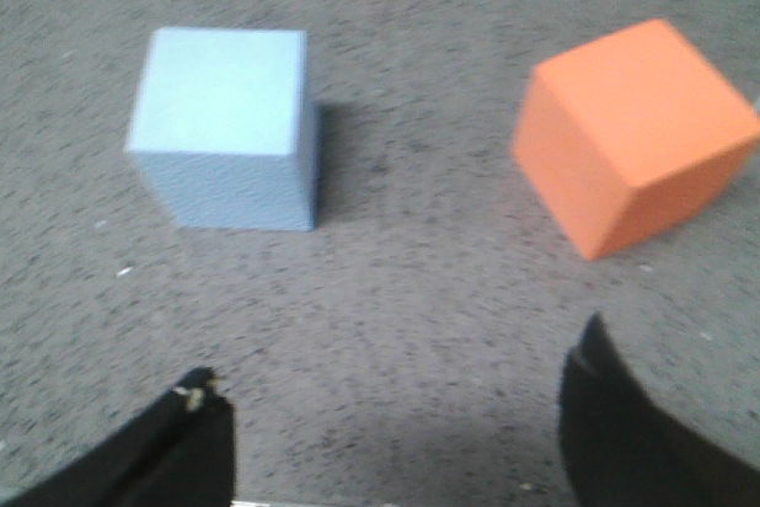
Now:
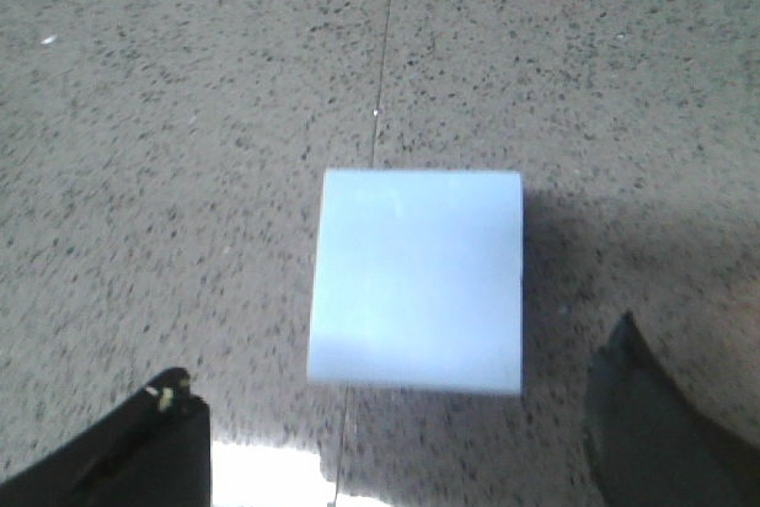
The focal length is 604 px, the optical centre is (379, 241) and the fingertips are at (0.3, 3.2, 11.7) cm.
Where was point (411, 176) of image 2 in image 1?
[222, 33]
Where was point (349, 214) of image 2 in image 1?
[171, 55]
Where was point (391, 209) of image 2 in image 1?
[204, 54]
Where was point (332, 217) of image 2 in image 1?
[158, 56]
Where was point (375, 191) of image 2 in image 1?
[193, 42]
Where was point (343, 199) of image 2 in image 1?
[167, 47]
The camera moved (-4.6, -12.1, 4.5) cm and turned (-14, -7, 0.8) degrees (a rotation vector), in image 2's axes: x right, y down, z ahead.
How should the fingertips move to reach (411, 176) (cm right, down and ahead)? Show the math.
In image 1: (222, 33)
Lens distortion: small
Corrected for the turn = (222, 33) rotated by (14, 7, -0.8) degrees = (280, -141)
Parallax in y = -141 - 176 = -317 px
Pixels from centre = -141 - 241 = -382 px
Depth = (focal length * move down - pixels from centre * move ahead) / parallax = (604 * (-12.1) - (-382) * 4.5) / (-317) = (-7308.4 - (-1719)) / (-317) = -5589.4 / (-317) = 17.6 cm
Right of the camera = (x - centre x) * depth / focal length = (411 - 379) * 17.6 / 604 = 0.9 cm
Down from the camera = (y - centre y) * depth / focal length = (176 - 241) * 17.6 / 604 = -1.9 cm
From the fingertips = (right, down, depth) - fingertips = (0.9, -1.9, 17.6) - (0.3, 3.2, 11.7) = (0.6, -5.1, 5.9) cm
Between the fingers? no
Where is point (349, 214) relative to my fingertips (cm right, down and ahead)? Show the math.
In image 1: (171, 55)
Lens distortion: small
Corrected for the turn = (171, 55) rotated by (14, 7, -0.8) degrees = (229, -110)
Parallax in y = -110 - 214 = -324 px
Pixels from centre = -110 - 241 = -351 px
Depth = (focal length * move down - pixels from centre * move ahead) / parallax = (604 * (-12.1) - (-351) * 4.5) / (-324) = (-7308.4 - (-1579.5)) / (-324) = -5728.9 / (-324) = 17.7 cm
Right of the camera = (x - centre x) * depth / focal length = (349 - 379) * 17.7 / 604 = -0.9 cm
Down from the camera = (y - centre y) * depth / focal length = (214 - 241) * 17.7 / 604 = -0.8 cm
From the fingertips = (right, down, depth) - fingertips = (-0.9, -0.8, 17.7) - (0.3, 3.2, 11.7) = (-1.2, -4.0, 6.0) cm
Between the fingers? no
